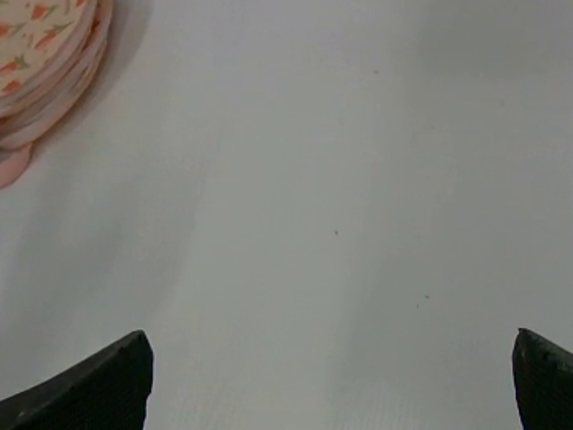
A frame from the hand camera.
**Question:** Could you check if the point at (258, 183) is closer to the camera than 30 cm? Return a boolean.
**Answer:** False

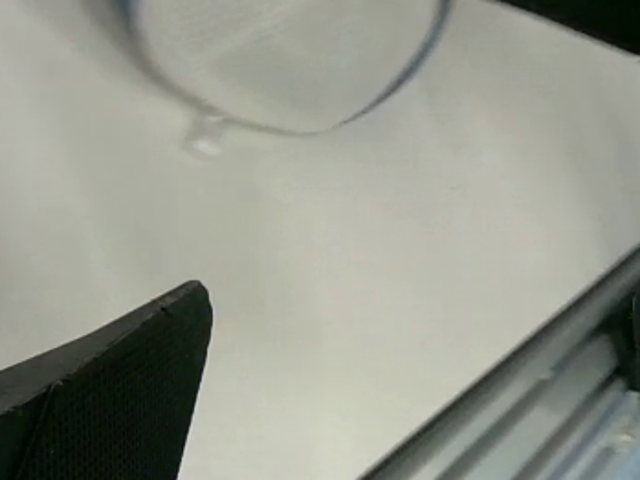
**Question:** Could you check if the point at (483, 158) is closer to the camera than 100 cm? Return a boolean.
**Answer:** True

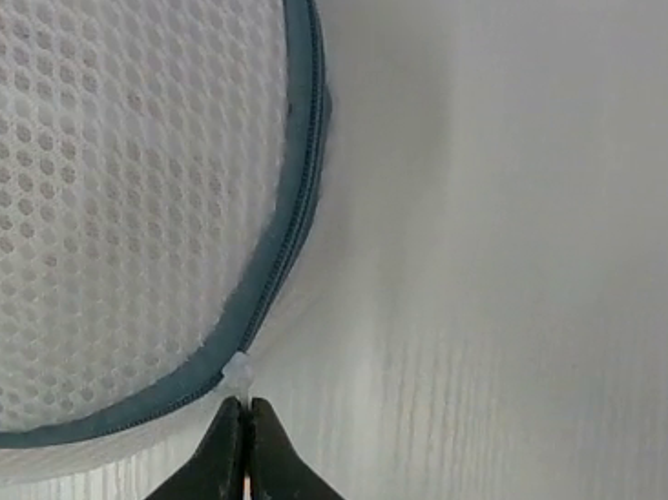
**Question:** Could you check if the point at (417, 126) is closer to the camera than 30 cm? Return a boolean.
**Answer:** True

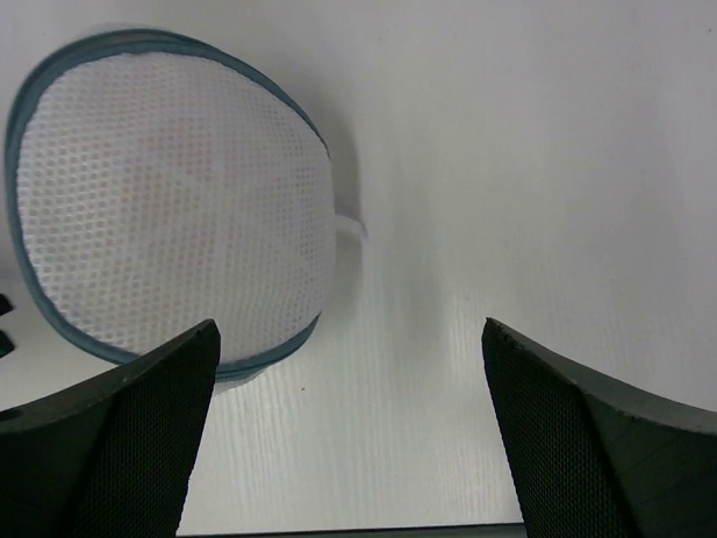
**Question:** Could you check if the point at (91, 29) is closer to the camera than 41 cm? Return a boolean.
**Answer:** True

